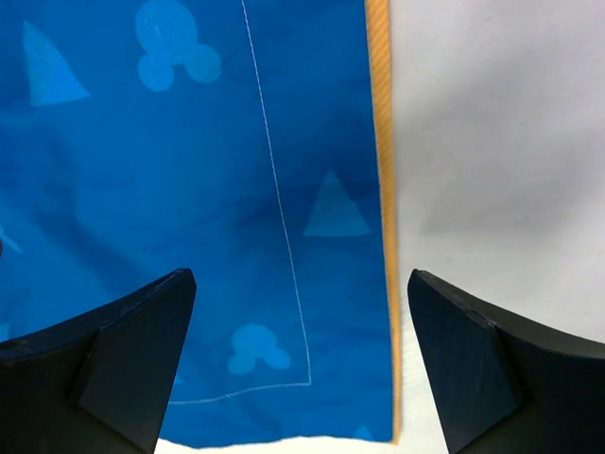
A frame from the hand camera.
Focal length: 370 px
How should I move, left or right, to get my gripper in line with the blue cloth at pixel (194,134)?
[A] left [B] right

A

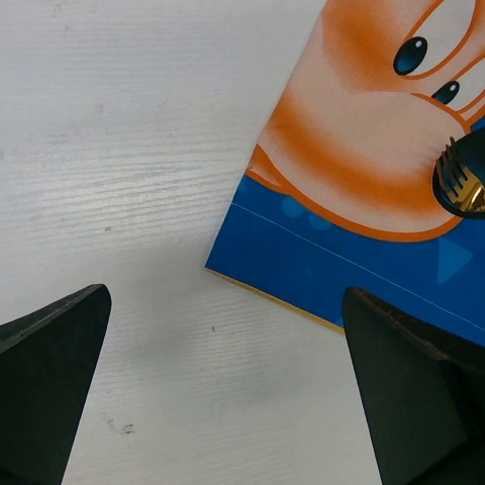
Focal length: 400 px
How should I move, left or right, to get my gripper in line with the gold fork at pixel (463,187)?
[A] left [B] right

B

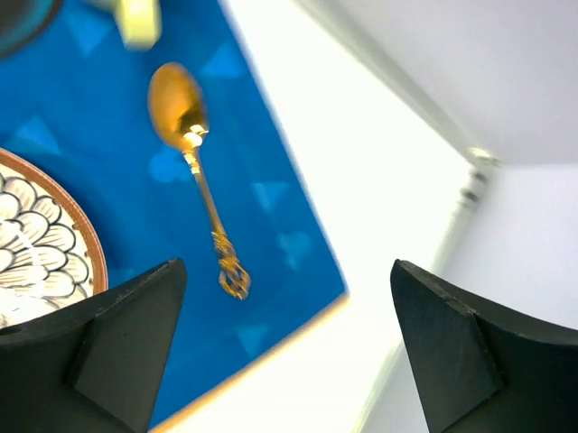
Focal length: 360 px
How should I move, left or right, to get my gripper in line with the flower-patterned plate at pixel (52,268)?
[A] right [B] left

B

